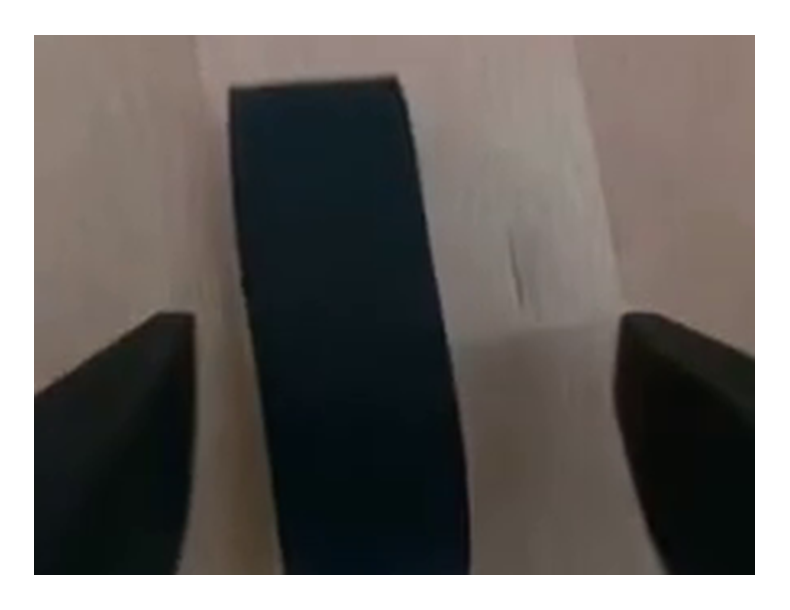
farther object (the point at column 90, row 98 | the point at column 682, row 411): the point at column 90, row 98
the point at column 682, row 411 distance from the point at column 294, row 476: 3.9cm
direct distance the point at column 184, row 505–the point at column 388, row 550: 2.2cm
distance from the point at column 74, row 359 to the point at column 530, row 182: 5.8cm
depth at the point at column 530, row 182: 13.0cm
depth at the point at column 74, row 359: 11.9cm
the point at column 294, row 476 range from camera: 11.0cm
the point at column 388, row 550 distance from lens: 11.2cm
